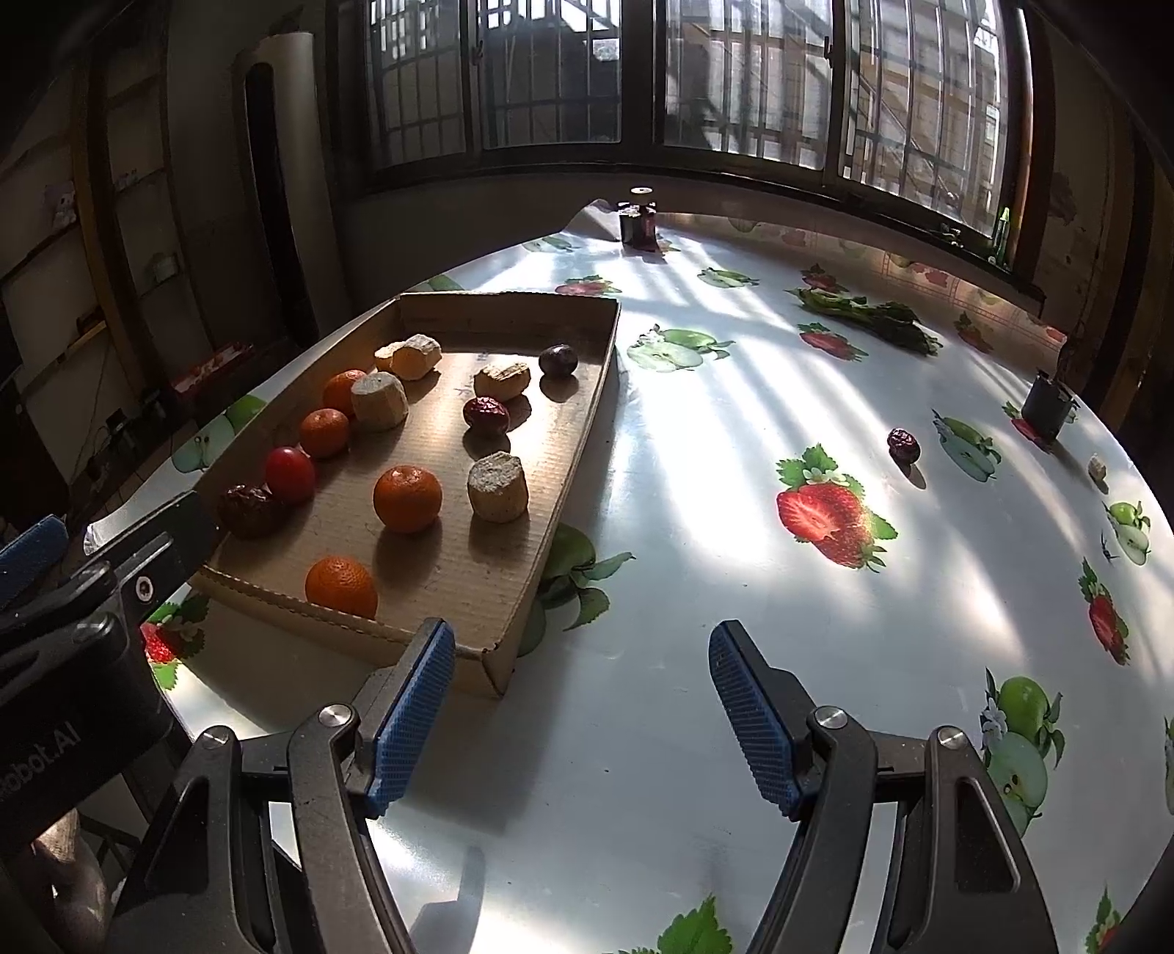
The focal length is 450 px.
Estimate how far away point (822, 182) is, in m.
0.94
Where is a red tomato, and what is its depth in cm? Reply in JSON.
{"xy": [291, 478], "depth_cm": 20.8}
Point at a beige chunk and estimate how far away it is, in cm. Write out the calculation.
Pixel: (499, 494)
Edge pixels: (489, 455), (505, 522)
Apparent span = √((505 − 489)² + (522 − 455)²) = 69 px
Physical span ≈ 3.3 cm
Distance from the camera = focal length × physical span / apparent span = 450 × 3.3 / 69 = 21.5 cm
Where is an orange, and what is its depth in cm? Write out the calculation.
Pixel: (405, 498)
Edge pixels: (407, 464), (407, 533)
Apparent span = 533 − 464 = 69 px
Physical span ≈ 3.1 cm
Distance from the camera = focal length × physical span / apparent span = 450 × 3.1 / 69 = 20.2 cm
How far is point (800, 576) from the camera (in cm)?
19.0
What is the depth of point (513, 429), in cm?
26.1
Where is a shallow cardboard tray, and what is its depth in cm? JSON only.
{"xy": [470, 571], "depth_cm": 19.2}
